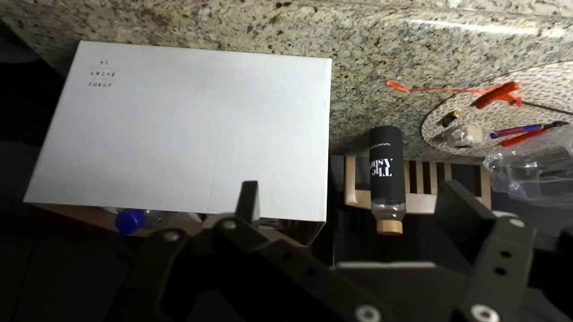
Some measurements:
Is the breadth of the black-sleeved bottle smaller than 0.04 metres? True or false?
False

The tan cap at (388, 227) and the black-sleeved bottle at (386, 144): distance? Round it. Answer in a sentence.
Between the tan cap at (388, 227) and the black-sleeved bottle at (386, 144), the distance is 0.18 metres.

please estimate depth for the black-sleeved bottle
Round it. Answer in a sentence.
The image puts the black-sleeved bottle at a depth of 0.71 metres.

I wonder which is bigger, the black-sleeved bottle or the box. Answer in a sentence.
By real-world size, the winner out of the black-sleeved bottle and the box is the box.

